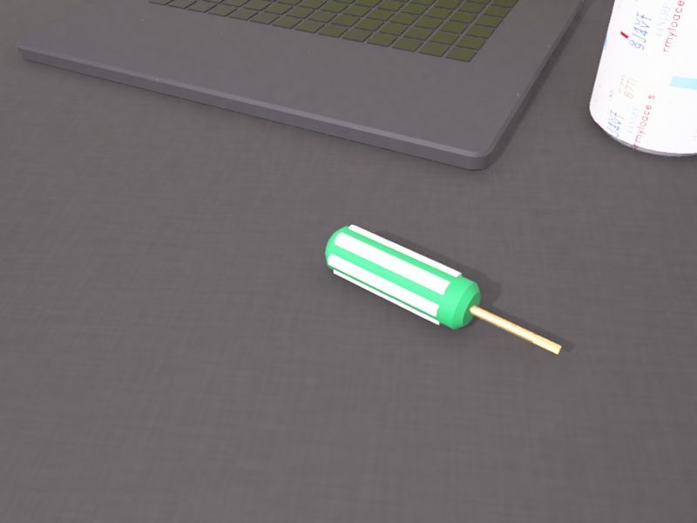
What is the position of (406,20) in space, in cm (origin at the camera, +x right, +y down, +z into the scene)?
(4.2, -17.3, 46.9)

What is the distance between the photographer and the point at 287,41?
17.78 inches

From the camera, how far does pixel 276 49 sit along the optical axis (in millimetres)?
443

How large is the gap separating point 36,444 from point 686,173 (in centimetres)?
33.1

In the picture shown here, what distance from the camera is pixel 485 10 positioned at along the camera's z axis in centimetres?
48.0

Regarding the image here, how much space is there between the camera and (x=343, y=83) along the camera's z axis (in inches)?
15.92

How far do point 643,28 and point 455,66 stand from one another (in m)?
0.12

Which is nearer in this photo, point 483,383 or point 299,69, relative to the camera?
point 483,383

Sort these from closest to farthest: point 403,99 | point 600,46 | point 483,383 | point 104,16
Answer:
point 483,383 < point 403,99 < point 600,46 < point 104,16

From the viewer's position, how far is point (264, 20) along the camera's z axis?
0.48 m

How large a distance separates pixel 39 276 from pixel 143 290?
0.05 metres

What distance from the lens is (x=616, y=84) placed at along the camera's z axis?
0.35 m

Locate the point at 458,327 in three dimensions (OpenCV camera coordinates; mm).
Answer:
(44, 27, 263)

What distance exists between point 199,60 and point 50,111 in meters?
0.10

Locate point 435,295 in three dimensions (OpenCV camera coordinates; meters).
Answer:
(0.034, 0.014, 0.259)

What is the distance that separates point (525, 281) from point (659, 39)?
0.461ft

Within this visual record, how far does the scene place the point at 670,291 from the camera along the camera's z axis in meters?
0.28

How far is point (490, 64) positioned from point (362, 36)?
9.4 centimetres

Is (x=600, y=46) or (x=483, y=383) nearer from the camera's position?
(x=483, y=383)

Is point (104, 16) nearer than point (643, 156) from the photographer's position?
No

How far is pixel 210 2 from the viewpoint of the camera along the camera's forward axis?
0.51 m

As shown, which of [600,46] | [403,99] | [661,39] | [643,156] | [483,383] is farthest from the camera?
[600,46]

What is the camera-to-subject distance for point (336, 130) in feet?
1.23
